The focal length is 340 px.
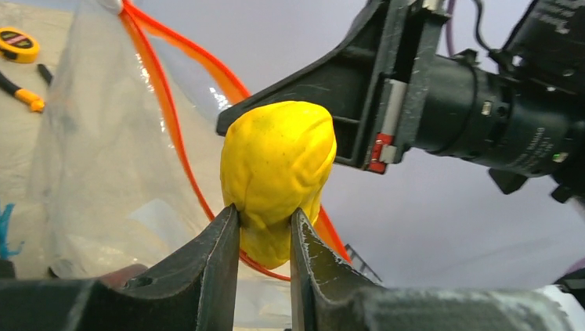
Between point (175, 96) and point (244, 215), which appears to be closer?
point (244, 215)

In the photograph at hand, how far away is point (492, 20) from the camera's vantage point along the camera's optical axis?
19.92 inches

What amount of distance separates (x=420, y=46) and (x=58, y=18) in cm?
70.6

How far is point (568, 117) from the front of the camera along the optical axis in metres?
0.20

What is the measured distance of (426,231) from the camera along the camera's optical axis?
2.073ft

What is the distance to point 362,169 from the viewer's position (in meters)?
0.18

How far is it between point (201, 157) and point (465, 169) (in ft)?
1.50

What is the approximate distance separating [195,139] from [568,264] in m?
0.66

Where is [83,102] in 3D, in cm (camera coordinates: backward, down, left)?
(-50.1, -9.7, 32.0)

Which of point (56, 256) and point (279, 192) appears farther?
point (56, 256)

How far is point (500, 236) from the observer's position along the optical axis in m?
0.58

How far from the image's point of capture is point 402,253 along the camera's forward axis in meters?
0.66

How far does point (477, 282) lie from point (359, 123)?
573mm

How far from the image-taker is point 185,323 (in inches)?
2.36

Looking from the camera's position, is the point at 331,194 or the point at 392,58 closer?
the point at 392,58

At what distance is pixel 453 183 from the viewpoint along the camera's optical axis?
0.59m

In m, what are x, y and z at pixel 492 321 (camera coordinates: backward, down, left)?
(-0.031, 0.014, -0.018)

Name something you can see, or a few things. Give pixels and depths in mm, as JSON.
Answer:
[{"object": "zip-top bag", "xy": [102, 167], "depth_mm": 454}]
